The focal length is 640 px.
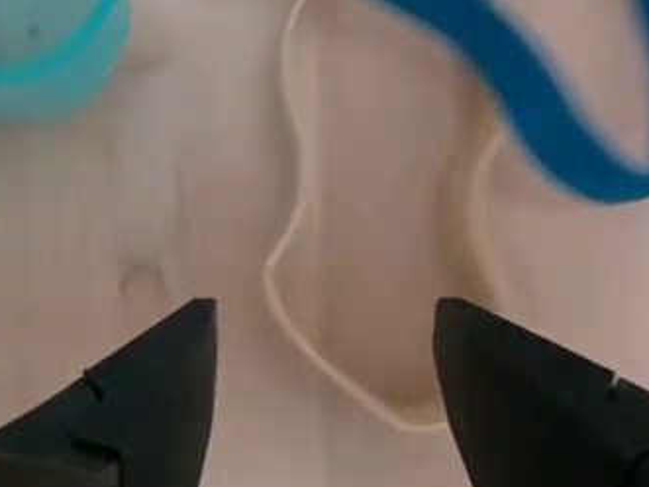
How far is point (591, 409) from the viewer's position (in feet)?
0.23

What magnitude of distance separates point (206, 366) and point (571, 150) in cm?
9.5

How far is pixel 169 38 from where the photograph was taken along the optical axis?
145 millimetres

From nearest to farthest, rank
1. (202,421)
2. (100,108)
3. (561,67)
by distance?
(202,421) < (100,108) < (561,67)

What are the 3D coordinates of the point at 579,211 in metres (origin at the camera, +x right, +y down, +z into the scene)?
(0.065, -0.008, 0.169)

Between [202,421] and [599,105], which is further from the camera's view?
[599,105]

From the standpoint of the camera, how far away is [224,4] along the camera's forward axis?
5.81 inches

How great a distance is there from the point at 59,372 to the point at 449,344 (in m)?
0.09

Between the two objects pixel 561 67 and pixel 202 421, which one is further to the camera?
pixel 561 67

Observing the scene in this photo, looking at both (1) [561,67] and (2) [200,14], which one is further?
(1) [561,67]

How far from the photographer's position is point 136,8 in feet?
0.47

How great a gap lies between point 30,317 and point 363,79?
0.10 metres

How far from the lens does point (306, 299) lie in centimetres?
15.5

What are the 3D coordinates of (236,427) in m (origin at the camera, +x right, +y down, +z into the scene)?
(-0.021, 0.043, 0.152)

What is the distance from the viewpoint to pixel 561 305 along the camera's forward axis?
0.17 m

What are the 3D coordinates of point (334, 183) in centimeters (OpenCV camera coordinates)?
(0.2, -1.5, 15.5)

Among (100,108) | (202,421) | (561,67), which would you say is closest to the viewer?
(202,421)

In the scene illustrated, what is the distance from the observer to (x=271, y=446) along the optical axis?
15.4 centimetres

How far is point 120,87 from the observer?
143 millimetres

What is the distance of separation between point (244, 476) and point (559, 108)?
0.358 feet

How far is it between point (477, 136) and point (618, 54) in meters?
0.04

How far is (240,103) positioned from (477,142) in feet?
0.20

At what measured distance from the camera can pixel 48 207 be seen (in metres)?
0.14
